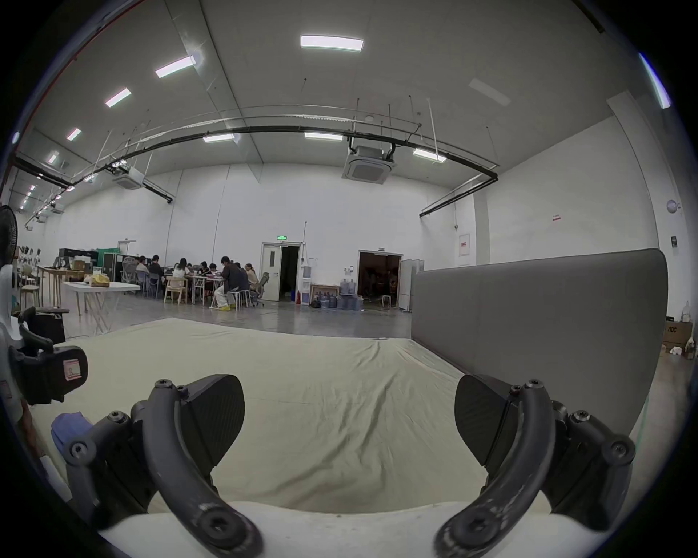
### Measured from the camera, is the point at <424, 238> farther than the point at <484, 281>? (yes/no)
yes

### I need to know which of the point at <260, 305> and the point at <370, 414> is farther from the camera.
point at <260, 305>

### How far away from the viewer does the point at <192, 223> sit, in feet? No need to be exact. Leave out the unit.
21

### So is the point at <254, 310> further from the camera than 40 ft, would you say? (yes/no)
no

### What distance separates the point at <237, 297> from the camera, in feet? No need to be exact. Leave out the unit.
16

